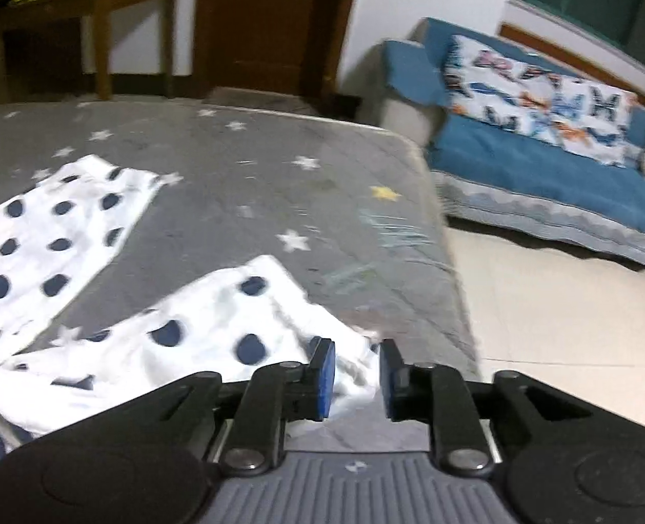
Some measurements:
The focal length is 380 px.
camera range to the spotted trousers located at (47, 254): 0.237 metres
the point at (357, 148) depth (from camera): 0.413 metres
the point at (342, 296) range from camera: 0.257 metres
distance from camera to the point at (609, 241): 1.393 metres
